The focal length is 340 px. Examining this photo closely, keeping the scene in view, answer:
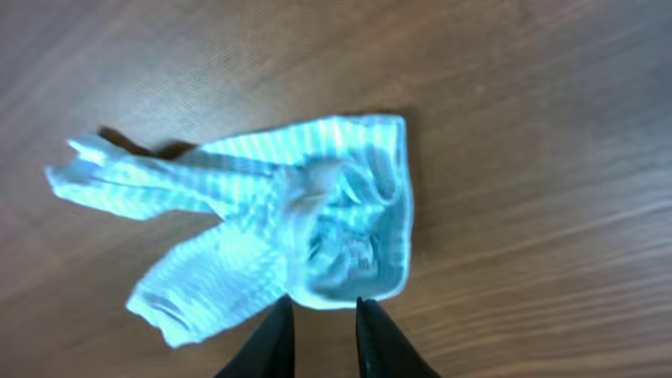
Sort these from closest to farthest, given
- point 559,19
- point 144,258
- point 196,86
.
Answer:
point 559,19
point 196,86
point 144,258

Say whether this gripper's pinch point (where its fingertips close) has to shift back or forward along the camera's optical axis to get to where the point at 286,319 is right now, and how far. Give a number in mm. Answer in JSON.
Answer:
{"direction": "back", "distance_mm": 17}

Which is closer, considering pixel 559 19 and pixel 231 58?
pixel 559 19

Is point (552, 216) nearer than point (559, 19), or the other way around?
point (559, 19)

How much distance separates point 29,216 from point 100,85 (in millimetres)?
172

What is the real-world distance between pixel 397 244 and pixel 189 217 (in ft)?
0.567

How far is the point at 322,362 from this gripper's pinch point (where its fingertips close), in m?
0.247

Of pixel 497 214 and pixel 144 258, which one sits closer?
pixel 497 214

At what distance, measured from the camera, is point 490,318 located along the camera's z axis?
254 millimetres

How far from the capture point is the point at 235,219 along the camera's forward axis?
0.249 metres

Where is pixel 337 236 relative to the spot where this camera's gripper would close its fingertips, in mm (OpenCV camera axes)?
(3, -2, 134)

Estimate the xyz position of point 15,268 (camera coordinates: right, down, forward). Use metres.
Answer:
(-0.337, 0.085, 0.358)

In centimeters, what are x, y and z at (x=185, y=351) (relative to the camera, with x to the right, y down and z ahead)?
(-15.1, 16.7, 34.5)

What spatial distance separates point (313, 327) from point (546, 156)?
222mm

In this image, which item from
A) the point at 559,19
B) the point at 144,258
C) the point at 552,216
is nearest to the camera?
the point at 559,19

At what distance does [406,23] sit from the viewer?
7.75 inches

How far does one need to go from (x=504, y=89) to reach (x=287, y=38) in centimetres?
13.5

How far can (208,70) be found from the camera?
0.234 metres

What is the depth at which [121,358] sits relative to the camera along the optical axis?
14.73 inches

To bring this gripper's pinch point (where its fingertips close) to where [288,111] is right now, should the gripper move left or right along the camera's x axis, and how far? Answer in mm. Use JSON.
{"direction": "left", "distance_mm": 30}

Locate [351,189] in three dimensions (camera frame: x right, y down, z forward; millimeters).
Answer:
(12, 1, 225)

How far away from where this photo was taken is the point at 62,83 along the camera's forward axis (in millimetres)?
263

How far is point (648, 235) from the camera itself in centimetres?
20.9

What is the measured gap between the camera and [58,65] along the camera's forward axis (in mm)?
258

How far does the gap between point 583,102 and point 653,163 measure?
0.055 metres

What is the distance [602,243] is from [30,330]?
1.862 feet

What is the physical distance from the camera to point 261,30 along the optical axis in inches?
8.52
